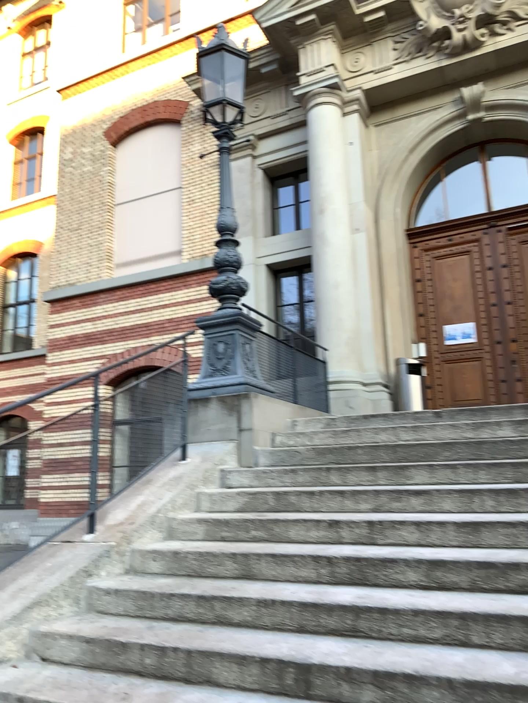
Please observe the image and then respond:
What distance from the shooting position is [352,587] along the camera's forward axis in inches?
107

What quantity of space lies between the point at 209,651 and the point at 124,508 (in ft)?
4.92

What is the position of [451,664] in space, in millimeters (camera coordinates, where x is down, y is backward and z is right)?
(1142, -2084, 669)

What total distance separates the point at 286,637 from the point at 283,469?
174cm

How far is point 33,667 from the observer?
2.53 m

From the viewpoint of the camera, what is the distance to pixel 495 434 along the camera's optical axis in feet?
13.2

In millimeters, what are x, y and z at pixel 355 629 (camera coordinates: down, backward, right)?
(1165, -2393, 375)

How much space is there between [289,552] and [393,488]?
2.70 feet

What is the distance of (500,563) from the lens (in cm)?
257

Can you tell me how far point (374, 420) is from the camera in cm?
498

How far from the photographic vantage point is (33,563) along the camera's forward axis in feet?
10.3

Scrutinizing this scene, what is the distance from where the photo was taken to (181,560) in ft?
10.6

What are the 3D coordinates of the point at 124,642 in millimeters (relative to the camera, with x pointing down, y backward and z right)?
(1291, -2529, -601)

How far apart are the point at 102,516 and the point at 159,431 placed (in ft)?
2.41

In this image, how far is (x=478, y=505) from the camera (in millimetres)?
3174

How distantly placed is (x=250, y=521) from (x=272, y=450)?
113cm

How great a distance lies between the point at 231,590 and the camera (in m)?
2.81
